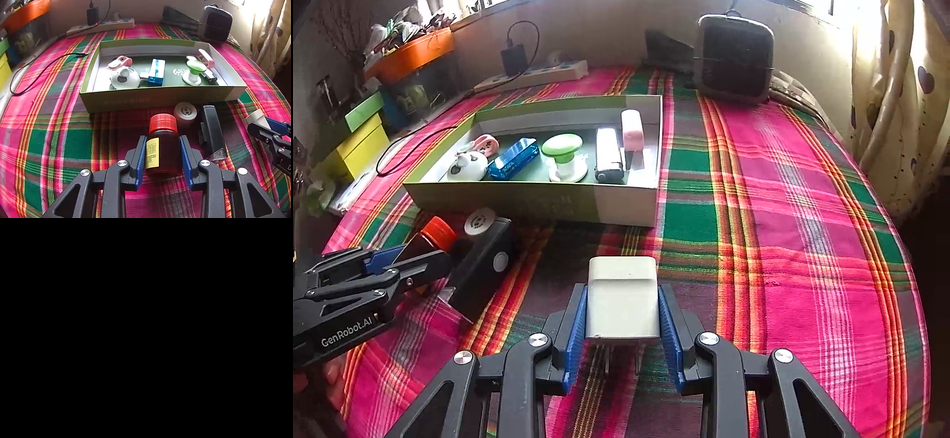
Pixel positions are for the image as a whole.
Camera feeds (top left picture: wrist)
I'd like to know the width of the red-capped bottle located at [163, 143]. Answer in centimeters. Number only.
3
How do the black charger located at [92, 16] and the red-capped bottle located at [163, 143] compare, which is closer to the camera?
red-capped bottle
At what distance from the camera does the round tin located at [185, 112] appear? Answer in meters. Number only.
0.14
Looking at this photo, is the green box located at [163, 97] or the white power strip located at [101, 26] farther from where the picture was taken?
white power strip
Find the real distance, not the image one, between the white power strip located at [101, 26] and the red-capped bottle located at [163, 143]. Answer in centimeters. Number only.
43
